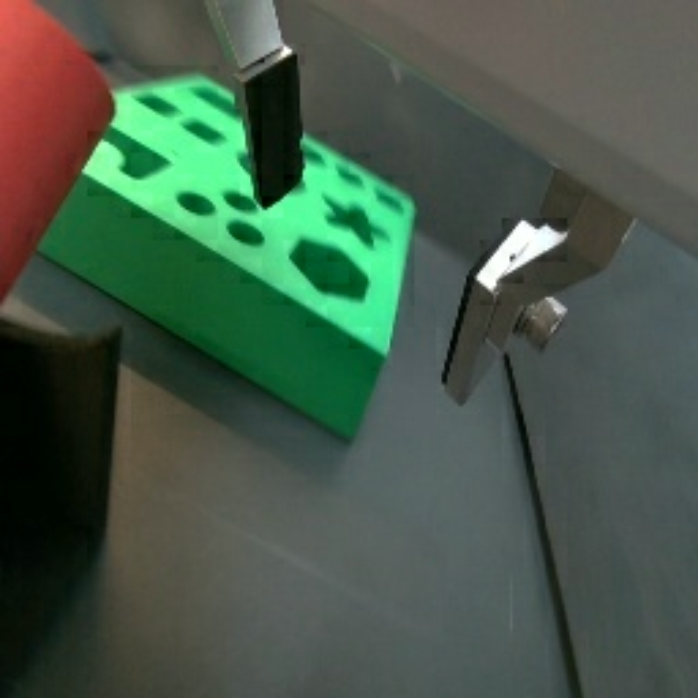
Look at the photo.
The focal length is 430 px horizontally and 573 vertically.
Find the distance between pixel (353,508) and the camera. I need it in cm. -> Approx. 21.6 centimetres
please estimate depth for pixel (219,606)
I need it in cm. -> Approx. 16.1 centimetres
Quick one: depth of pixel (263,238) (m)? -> Approx. 0.249 metres
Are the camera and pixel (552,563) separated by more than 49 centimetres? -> No
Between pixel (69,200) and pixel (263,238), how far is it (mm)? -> Approx. 104 millimetres
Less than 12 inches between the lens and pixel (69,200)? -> Yes
